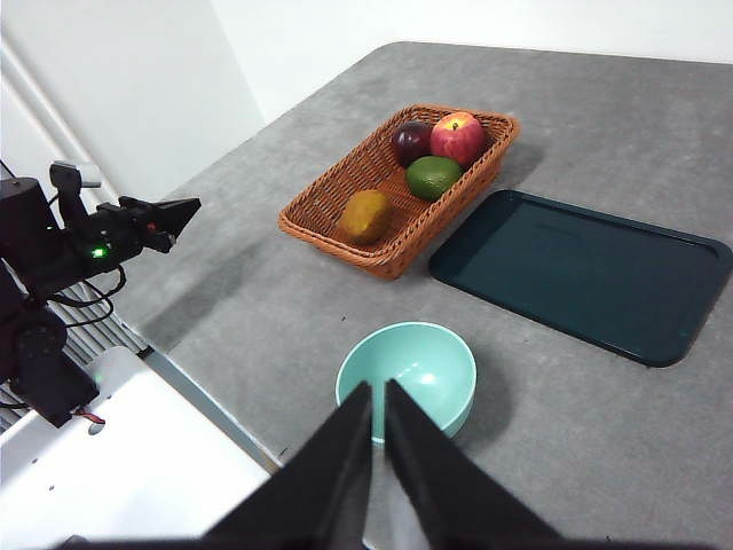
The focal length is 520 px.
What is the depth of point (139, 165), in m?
1.491
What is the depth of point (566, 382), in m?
0.451
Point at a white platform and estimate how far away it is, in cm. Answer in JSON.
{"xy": [126, 458], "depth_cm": 51.9}
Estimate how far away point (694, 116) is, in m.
0.656
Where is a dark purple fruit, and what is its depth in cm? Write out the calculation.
Location: (412, 141)
Edges: (391, 141), (428, 145)
Size in the image = √((428 - 391)² + (145 - 141)²) = 37 px
Physical size ≈ 5.1 cm
Distance = focal length × physical size / size in the image = 520 × 5.1 / 37 = 71.7 cm
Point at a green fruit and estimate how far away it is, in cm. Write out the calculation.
Location: (433, 177)
Edges: (413, 193), (448, 158)
Size in the image = √((448 - 413)² + (193 - 158)²) = 49 px
Physical size ≈ 6.2 cm
Distance = focal length × physical size / size in the image = 520 × 6.2 / 49 = 65.8 cm
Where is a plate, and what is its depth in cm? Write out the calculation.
Location: (583, 268)
Edges: (468, 217), (709, 314)
Size in the image = √((709 - 468)² + (314 - 217)²) = 260 px
Physical size ≈ 27.0 cm
Distance = focal length × physical size / size in the image = 520 × 27.0 / 260 = 54.0 cm
